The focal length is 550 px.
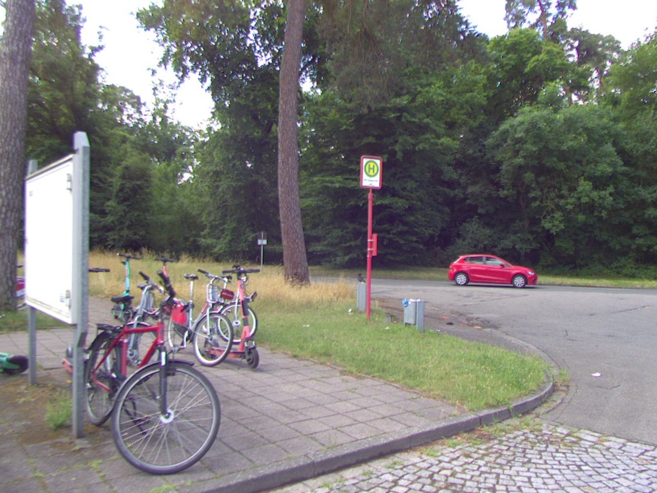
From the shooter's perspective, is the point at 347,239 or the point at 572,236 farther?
the point at 572,236

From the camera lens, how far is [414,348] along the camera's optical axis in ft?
26.2

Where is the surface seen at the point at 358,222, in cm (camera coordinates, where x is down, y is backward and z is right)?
(-145, -3386, 183)

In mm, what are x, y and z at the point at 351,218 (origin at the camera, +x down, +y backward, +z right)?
(-1718, -35660, 1473)

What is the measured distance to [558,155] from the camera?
36.1 meters

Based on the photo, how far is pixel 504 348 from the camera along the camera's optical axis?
8.55 metres

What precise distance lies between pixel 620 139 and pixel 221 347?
131 feet

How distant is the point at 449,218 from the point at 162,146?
43.0 meters

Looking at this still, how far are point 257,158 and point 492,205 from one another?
1678 cm

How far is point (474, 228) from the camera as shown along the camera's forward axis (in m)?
38.8

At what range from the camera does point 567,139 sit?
33491mm

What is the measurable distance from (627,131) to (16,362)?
145 feet

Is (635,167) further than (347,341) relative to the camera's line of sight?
Yes

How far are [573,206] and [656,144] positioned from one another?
6.42 meters

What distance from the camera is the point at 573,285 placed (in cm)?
2603

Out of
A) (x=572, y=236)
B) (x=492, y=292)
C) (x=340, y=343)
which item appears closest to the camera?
(x=340, y=343)

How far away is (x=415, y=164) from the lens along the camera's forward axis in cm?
3392

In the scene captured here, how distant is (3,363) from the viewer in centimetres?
583

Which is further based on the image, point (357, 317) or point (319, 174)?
point (319, 174)

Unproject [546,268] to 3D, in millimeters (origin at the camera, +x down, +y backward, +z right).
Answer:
(1507, -38312, 15394)

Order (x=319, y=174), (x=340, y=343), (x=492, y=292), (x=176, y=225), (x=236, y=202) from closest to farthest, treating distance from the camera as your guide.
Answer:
(x=340, y=343) → (x=492, y=292) → (x=319, y=174) → (x=236, y=202) → (x=176, y=225)

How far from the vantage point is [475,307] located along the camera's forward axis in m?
17.4

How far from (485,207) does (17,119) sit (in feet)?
110
